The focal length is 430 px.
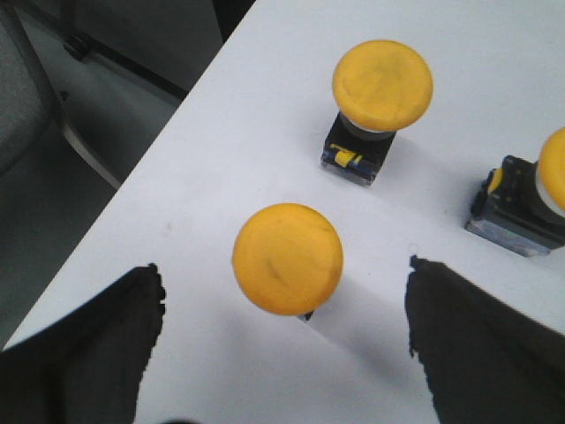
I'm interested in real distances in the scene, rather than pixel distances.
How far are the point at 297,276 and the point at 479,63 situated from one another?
0.183 metres

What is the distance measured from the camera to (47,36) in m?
1.158

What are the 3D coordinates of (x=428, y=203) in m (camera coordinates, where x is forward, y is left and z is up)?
(0.229, -0.077, -0.006)

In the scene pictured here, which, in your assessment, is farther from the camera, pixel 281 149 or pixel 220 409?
pixel 281 149

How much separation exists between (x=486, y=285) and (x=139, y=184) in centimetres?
18.7

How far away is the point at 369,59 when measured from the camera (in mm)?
167

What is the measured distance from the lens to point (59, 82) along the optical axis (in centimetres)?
111.7

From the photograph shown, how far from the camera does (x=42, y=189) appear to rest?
40.65 inches

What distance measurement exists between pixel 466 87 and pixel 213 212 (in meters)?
0.158

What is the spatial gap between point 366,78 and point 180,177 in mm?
118

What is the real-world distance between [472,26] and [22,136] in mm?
562

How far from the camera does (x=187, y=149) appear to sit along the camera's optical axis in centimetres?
24.0

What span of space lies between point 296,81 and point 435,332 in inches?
7.02

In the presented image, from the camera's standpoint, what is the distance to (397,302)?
215mm

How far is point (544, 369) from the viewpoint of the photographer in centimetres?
6.7

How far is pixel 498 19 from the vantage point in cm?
25.9

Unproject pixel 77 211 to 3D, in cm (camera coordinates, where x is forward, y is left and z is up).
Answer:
(101.3, 47.9, -4.4)

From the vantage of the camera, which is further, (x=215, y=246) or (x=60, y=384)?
(x=215, y=246)

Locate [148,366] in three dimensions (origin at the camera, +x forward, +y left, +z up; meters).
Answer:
(0.209, 0.064, -0.083)

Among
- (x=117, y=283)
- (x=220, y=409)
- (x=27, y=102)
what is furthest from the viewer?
(x=27, y=102)

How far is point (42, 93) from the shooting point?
60.4 cm

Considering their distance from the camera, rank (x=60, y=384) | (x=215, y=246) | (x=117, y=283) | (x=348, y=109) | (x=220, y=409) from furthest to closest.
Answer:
(x=215, y=246), (x=220, y=409), (x=348, y=109), (x=117, y=283), (x=60, y=384)
